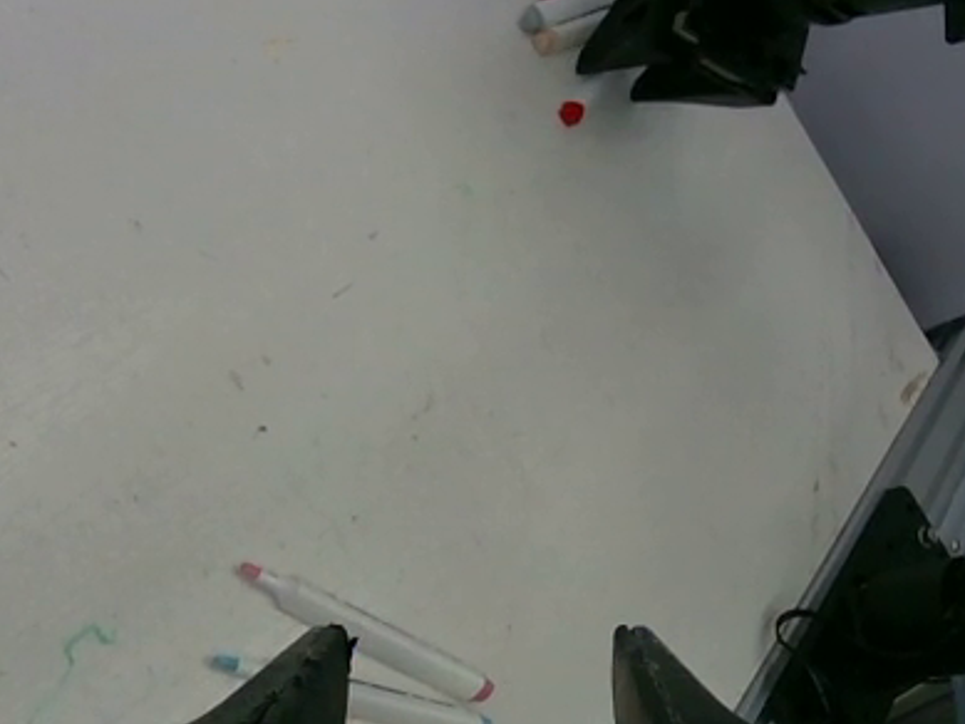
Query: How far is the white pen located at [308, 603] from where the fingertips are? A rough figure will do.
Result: around 22 centimeters
